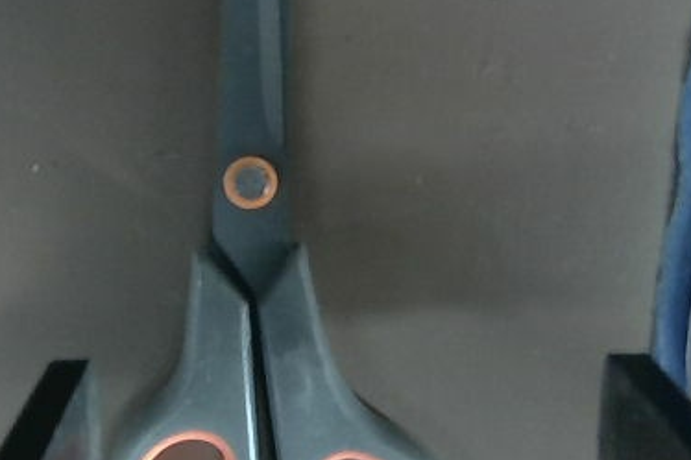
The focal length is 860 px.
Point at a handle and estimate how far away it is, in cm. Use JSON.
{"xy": [204, 403], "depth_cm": 17.8}
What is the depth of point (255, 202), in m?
0.17
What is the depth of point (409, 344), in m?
0.19
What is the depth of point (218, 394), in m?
0.18
